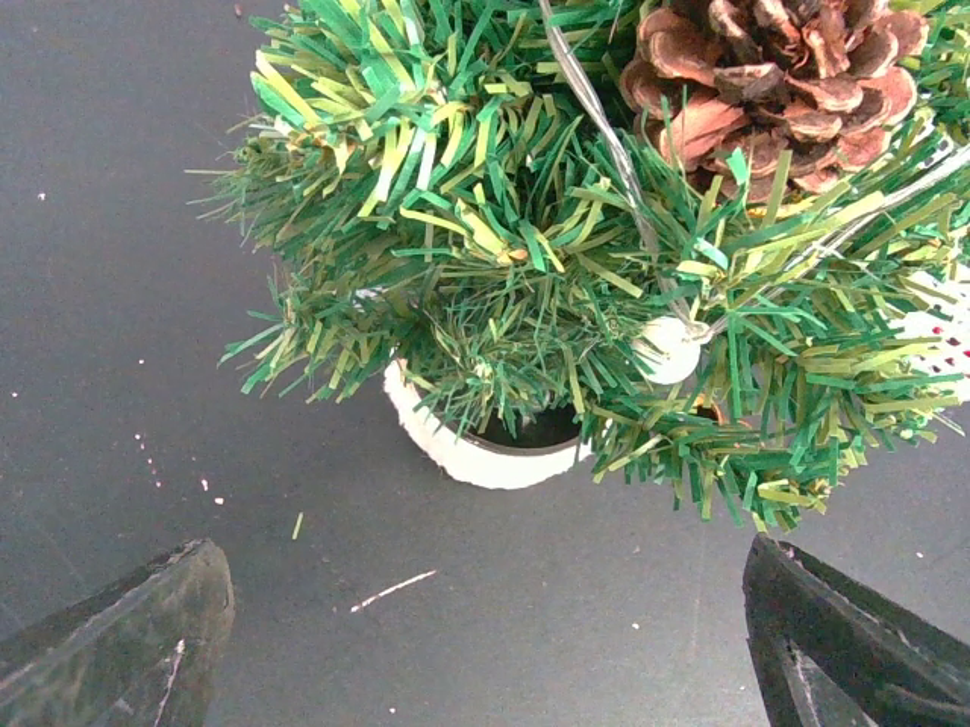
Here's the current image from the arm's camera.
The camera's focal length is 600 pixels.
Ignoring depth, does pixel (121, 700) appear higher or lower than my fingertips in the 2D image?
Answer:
lower
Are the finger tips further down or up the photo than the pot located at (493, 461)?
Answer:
down
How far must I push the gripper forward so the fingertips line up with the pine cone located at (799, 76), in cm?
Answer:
2.3
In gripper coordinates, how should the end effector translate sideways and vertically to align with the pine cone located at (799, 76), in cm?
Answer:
right 4.4, up 7.2
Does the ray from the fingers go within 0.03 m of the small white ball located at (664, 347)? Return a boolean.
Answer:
false
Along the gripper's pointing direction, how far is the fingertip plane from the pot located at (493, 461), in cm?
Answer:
14.5
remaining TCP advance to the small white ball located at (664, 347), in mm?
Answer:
50
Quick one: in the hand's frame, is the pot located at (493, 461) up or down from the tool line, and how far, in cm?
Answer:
down 7.8
